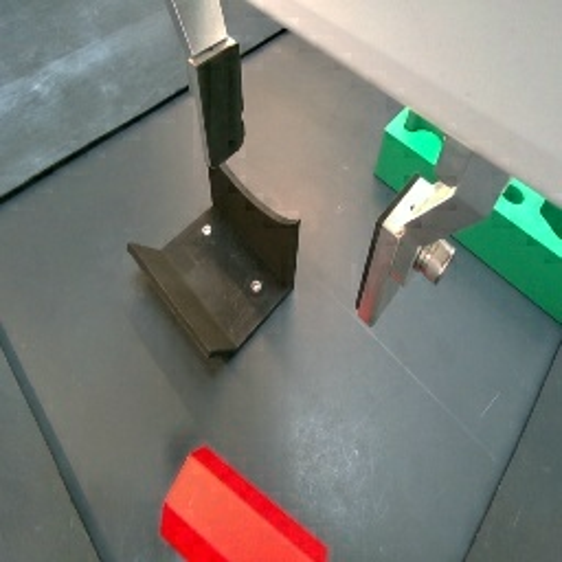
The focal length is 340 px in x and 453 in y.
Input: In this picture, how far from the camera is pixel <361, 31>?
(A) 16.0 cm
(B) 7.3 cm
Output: (B)
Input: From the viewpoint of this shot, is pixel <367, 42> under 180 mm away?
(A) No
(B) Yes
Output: (B)
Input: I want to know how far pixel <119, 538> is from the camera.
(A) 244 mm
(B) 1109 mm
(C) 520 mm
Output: (A)
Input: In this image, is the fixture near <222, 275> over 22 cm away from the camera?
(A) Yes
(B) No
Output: (A)
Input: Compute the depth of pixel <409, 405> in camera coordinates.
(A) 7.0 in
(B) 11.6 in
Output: (B)
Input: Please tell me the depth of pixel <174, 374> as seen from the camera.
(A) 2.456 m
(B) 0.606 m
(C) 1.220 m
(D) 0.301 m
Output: (D)
